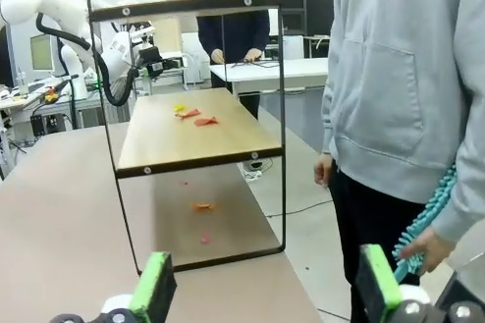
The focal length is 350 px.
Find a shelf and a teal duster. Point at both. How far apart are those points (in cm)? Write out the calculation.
Shelf: pixel (190, 141), depth ≈ 47.4 cm
Teal duster: pixel (427, 221), depth ≈ 57.2 cm
Gap in the image plane ≈ 42.5 cm
Depth gap = 57.2 - 47.4 = 9.8 cm
Straight-line distance = √(gap in the image plane² + depth gap²) = √(42.5² + 9.8²) = 43.6 cm
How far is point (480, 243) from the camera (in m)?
1.604
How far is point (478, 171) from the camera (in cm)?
47.6
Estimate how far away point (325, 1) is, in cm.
624.5
